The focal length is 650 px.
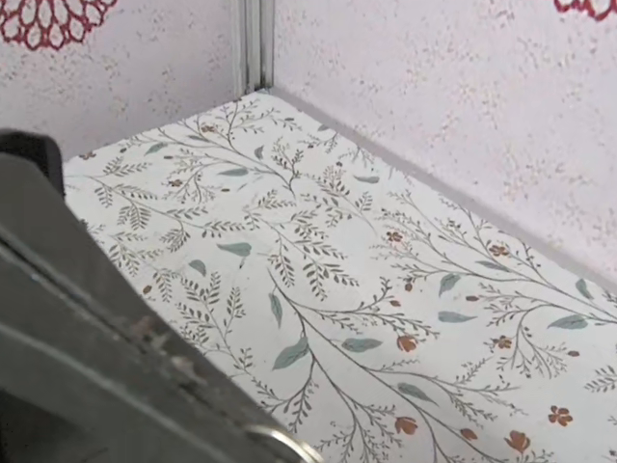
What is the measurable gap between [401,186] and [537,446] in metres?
0.301

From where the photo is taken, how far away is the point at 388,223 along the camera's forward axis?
23.87 inches

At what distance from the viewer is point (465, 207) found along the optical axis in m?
0.635

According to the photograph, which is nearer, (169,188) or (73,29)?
(169,188)

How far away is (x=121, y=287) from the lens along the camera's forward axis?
10.3 cm

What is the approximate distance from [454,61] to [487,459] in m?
0.374

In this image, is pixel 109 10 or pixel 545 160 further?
pixel 109 10

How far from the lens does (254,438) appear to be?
0.086 metres

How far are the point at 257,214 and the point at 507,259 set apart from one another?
228mm

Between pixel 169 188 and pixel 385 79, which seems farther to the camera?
pixel 385 79

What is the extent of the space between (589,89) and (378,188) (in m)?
0.201

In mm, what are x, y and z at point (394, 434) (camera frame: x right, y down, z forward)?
(58, 128, 421)

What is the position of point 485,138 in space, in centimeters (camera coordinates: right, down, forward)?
(17.1, -8.0, 64.6)

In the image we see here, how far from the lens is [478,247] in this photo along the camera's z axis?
58.3cm

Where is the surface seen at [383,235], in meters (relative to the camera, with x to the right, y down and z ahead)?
(0.068, 0.007, 0.592)

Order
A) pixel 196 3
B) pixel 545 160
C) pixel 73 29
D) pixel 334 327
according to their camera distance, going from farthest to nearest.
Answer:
pixel 196 3 > pixel 73 29 > pixel 545 160 > pixel 334 327

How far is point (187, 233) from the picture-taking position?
58.4cm

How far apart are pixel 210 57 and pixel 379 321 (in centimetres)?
45.2

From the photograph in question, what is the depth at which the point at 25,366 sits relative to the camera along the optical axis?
0.087 meters

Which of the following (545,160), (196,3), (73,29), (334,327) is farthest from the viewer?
(196,3)

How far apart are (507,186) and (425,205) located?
0.084 metres

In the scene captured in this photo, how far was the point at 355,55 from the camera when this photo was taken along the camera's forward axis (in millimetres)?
740

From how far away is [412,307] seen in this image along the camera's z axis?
51.9 cm
